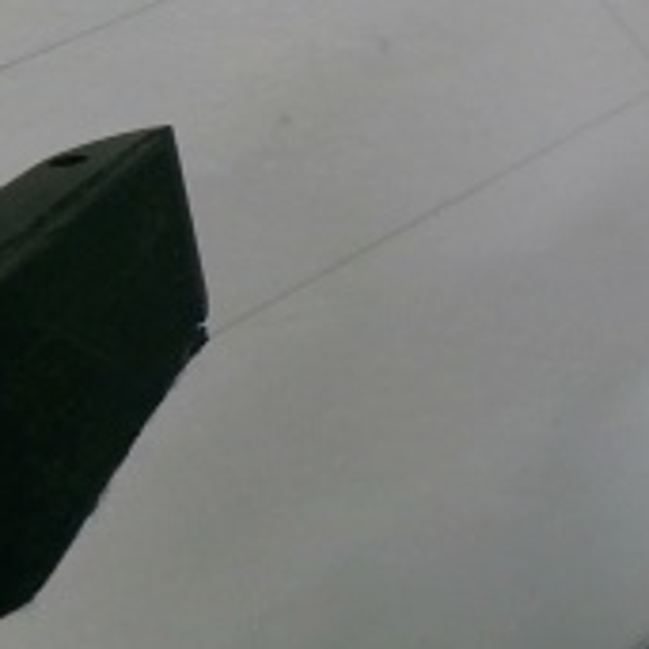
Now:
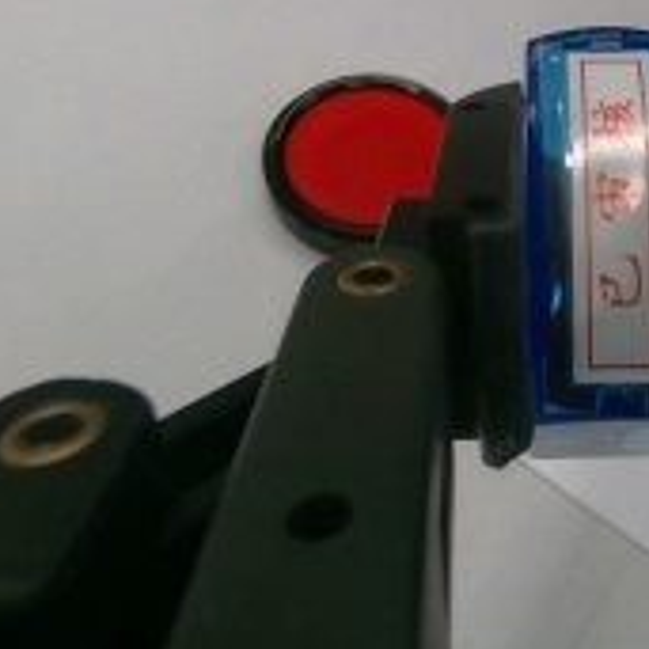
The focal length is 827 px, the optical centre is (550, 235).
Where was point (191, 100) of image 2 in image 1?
out of view
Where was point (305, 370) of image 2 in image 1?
on the gripper
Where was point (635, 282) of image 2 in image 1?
out of view
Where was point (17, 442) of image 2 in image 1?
on the gripper
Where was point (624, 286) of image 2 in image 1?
out of view
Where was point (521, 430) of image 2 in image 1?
on the gripper
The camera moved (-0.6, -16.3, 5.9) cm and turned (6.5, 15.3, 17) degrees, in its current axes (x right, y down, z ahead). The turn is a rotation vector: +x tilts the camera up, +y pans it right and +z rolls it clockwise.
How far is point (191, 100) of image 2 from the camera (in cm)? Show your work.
Match in image 1: out of view, so can't triangulate
Depth by eye ≈ 27.8 cm
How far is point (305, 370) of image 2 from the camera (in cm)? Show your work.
Match in image 1: it moves with the camera, so can't triangulate
Depth by eye ≈ 6.7 cm
